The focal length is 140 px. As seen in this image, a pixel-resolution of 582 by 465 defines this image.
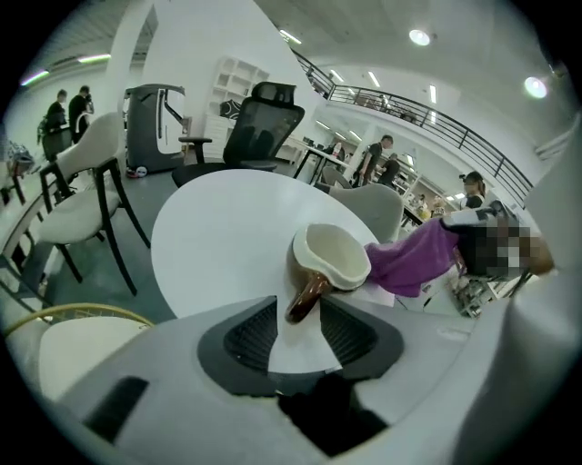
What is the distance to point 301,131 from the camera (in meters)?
3.452

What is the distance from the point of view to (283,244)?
0.836 feet

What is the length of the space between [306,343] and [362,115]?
20.368 feet

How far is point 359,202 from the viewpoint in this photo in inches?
30.16

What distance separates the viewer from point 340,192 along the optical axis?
0.802m

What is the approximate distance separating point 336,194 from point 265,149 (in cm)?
56.3

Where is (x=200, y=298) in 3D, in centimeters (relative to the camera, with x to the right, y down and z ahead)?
(-11.5, 8.1, 13.5)

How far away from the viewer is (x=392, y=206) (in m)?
0.646

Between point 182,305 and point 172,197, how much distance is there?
8.69 inches

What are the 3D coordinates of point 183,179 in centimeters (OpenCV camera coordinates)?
(-67.6, -30.3, 65.4)

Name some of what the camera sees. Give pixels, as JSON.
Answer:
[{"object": "mug", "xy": [332, 257]}]

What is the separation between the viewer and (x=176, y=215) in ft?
0.646

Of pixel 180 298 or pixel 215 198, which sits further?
pixel 215 198

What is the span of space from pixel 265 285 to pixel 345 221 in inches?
12.37

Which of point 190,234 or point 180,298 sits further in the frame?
point 190,234

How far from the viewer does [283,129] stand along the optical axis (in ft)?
2.570

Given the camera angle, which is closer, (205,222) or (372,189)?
(205,222)

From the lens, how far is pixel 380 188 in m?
0.719
